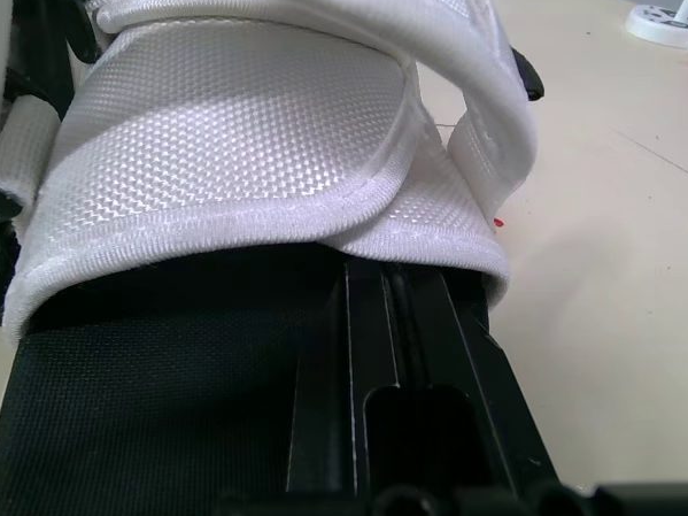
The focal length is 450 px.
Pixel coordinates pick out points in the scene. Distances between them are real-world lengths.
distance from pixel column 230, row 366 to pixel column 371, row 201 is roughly 0.040 meters
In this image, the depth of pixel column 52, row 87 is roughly 0.091 meters.
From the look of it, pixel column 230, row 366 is 0.084 meters from the camera.
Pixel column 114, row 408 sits 0.079 meters from the camera.
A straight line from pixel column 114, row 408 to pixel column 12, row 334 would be 0.026 meters long.
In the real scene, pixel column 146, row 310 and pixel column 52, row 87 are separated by 0.050 meters, point to point.
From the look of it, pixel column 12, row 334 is 0.084 meters from the camera.
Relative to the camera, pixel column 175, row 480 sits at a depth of 0.074 meters.
